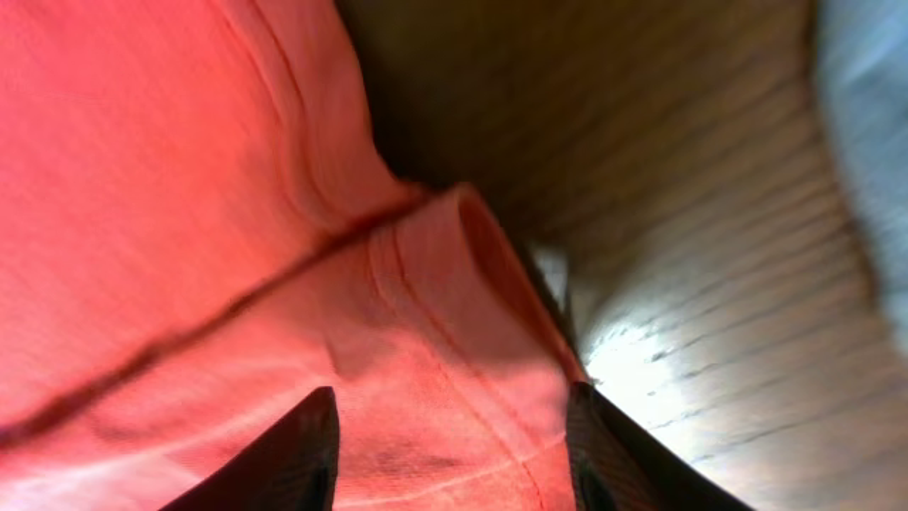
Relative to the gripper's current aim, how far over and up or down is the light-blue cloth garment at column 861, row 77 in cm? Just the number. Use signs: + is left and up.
-5.7, 6.7
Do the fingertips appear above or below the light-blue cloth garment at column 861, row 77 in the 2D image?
below
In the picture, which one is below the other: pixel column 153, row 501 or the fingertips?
pixel column 153, row 501
